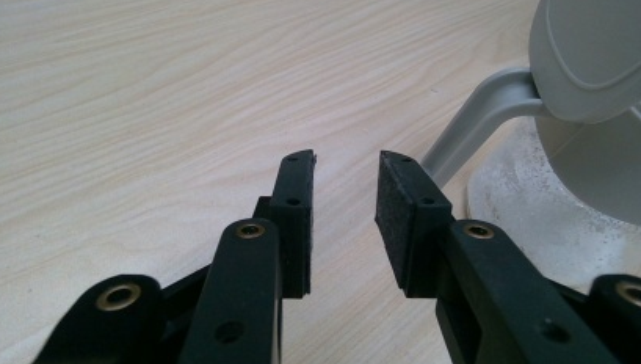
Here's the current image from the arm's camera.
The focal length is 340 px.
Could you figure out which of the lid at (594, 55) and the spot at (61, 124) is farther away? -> the spot at (61, 124)
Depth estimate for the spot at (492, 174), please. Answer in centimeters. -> 17.9 cm
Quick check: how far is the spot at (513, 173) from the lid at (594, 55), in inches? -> 2.9 in
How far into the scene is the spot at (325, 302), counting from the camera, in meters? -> 0.162 m
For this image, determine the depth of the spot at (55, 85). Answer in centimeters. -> 21.7 cm
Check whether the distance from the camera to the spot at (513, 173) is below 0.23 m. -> yes
